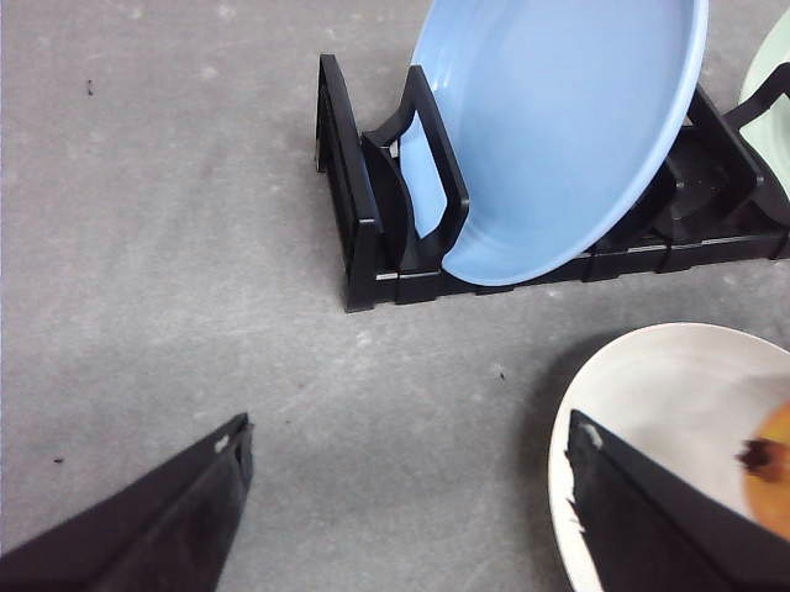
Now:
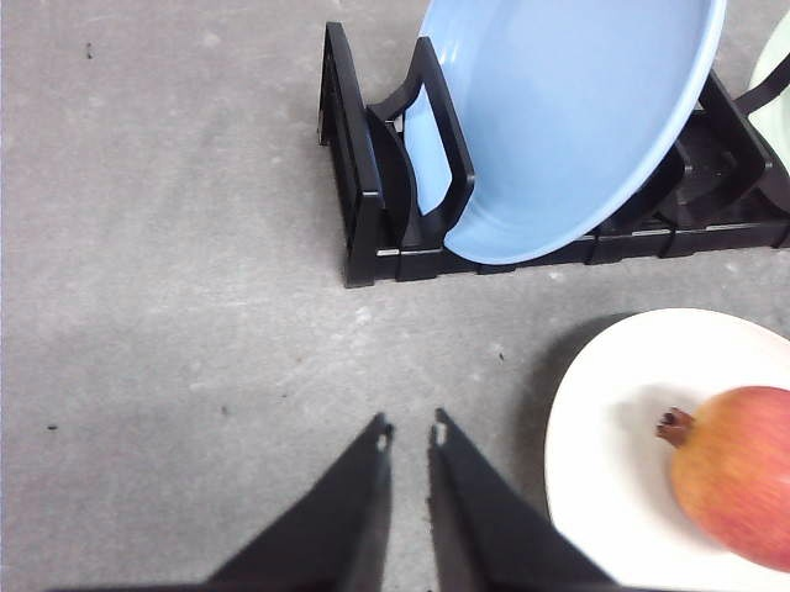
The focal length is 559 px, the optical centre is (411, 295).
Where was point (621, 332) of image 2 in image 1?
[620, 348]
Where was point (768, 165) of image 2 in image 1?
[759, 179]
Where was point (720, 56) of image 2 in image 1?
[709, 70]
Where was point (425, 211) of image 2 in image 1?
[422, 234]
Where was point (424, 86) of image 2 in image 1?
[417, 113]
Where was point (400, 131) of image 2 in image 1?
[396, 156]
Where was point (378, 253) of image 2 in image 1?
[377, 277]
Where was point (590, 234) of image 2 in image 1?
[587, 252]
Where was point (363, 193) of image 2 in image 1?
[360, 220]
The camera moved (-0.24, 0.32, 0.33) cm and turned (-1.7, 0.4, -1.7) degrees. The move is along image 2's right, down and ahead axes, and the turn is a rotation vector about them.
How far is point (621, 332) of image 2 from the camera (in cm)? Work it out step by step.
In image 1: (620, 348)
Lens distortion: small
Without the rotation = (620, 348) rotated by (1.7, -0.4, 1.7) degrees = (614, 337)
Shift in x = 614 - 621 = -7 px, too small to triangulate
Estimated depth ~ 31.4 cm
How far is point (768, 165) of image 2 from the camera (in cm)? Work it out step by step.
In image 1: (759, 179)
Lens distortion: small
Without the rotation = (759, 179) rotated by (1.7, -0.4, 1.7) degrees = (759, 173)
Shift in x = 759 - 768 = -9 px, too small to triangulate
Estimated depth ~ 31.3 cm
